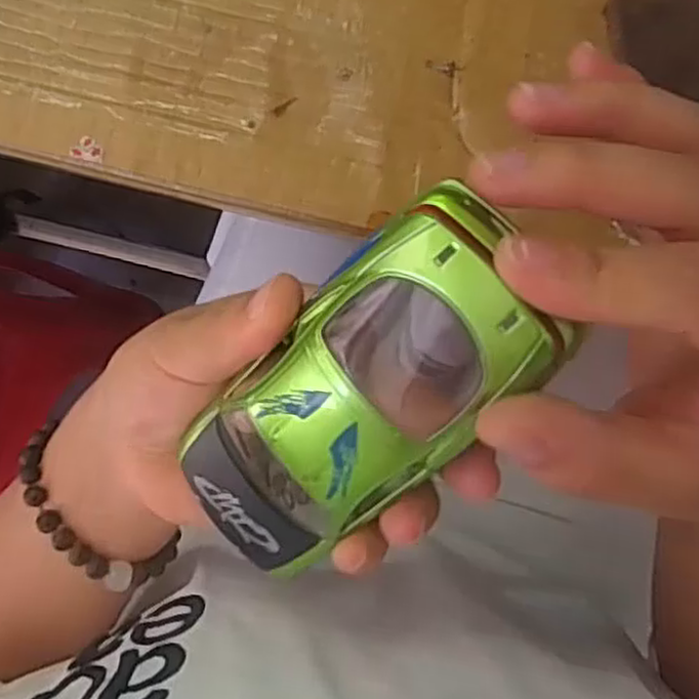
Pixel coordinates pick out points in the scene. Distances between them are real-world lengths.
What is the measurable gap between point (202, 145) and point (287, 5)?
0.065 m

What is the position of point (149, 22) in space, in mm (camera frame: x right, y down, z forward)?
(-78, -128, 261)

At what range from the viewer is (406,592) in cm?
29.1

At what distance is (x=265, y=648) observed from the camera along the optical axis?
0.789ft

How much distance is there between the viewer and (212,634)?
9.53 inches

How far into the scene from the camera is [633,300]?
0.145 metres

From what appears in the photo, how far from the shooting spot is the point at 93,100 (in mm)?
263

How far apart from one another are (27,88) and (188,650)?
20.8 cm

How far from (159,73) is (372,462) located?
0.180 m

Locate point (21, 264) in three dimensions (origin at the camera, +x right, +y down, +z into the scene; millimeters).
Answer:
(-457, -124, 966)

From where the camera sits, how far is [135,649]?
242mm

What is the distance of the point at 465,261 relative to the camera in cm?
15.2

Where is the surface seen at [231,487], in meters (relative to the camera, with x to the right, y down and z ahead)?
(-0.035, 0.037, 0.212)

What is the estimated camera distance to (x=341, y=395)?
0.166 metres

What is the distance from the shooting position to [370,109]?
270mm
